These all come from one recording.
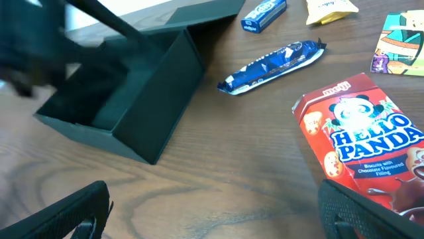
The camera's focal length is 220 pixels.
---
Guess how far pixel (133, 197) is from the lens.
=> Looks like 10.4 in.
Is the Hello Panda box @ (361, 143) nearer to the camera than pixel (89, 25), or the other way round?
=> The nearer one is the Hello Panda box @ (361, 143).
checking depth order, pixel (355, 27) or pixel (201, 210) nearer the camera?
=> Pixel (201, 210).
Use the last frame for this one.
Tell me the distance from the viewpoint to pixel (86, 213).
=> I'd estimate 3.1 in.
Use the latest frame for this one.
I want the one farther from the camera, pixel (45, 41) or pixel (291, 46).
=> Pixel (291, 46) is further.
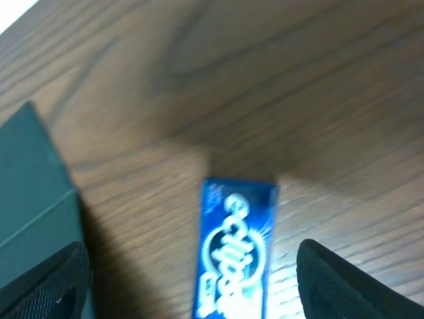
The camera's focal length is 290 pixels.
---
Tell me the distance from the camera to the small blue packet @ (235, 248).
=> It's 5.7 in away.
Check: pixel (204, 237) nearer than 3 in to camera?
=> No
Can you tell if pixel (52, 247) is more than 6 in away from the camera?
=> Yes
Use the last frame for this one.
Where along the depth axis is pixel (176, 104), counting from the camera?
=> About 7.0 in from the camera.
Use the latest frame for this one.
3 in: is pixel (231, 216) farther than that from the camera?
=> Yes
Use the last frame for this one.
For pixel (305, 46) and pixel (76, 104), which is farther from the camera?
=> Pixel (76, 104), by depth.
